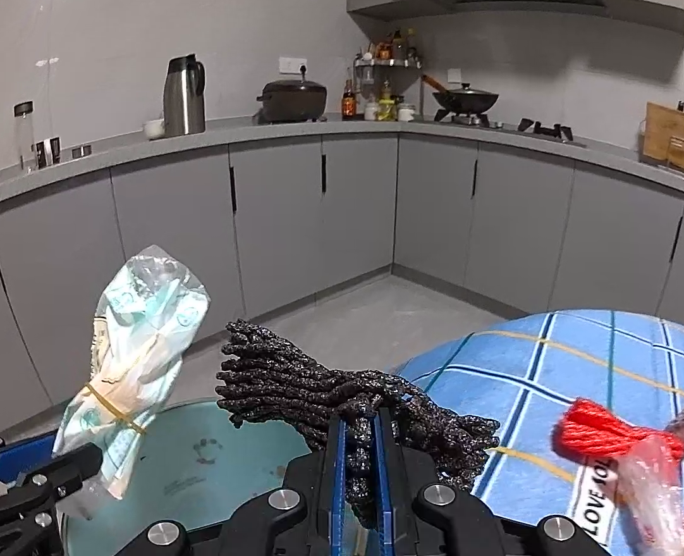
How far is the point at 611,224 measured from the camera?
3.682 ft

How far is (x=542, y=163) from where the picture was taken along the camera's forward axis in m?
1.26

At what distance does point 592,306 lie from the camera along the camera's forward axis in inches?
49.17

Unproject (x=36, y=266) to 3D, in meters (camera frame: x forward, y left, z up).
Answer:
(0.841, 0.846, 0.062)

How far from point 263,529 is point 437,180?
5.554 ft

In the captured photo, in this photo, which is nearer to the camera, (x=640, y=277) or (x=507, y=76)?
(x=640, y=277)

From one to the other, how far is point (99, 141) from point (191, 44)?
58.5cm

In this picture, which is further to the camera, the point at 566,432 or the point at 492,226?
the point at 492,226

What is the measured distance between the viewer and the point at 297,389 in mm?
141

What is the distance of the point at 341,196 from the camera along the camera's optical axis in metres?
1.59

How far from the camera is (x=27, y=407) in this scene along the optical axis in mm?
890

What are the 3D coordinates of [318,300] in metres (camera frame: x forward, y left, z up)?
(1.715, 0.104, -0.096)

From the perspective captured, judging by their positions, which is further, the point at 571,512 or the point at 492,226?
the point at 492,226

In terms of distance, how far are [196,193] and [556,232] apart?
125.5 cm

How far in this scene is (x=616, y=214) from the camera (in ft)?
3.61

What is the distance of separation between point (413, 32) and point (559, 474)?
241.4 centimetres

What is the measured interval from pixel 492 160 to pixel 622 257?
0.62 meters

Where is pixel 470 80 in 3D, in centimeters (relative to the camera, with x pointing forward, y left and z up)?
(187.9, -68.8, 110.7)

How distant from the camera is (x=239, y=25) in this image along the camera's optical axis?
5.088 ft

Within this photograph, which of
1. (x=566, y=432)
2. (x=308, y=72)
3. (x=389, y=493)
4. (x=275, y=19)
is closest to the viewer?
(x=389, y=493)

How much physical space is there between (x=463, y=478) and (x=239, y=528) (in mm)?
81

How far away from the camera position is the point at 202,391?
1188 millimetres

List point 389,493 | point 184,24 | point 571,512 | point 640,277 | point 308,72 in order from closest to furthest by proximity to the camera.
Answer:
point 389,493 → point 571,512 → point 640,277 → point 184,24 → point 308,72
